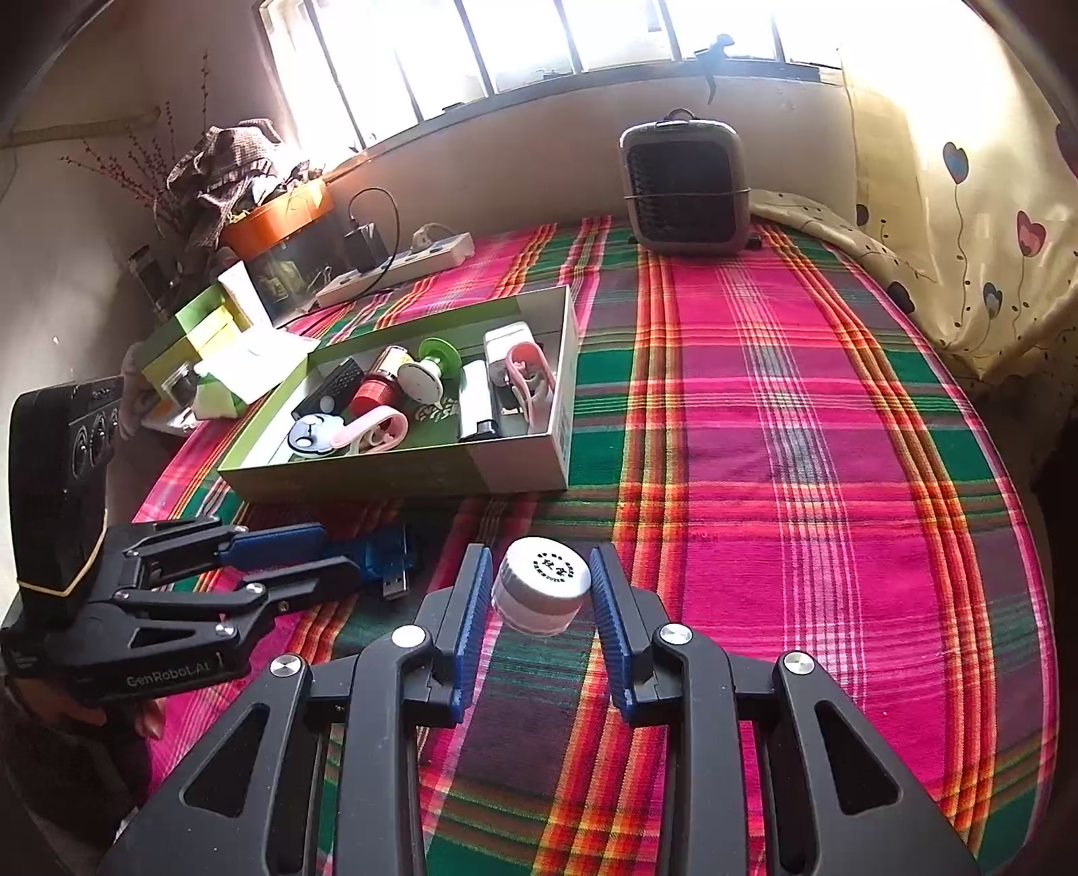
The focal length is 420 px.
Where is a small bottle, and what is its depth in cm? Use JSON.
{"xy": [544, 582], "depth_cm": 10.9}
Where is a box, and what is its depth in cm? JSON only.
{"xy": [428, 472], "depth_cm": 19.2}
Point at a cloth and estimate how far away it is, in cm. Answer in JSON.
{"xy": [780, 460], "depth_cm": 16.7}
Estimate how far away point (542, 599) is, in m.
0.107
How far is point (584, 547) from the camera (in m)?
0.167
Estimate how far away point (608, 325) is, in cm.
28.4
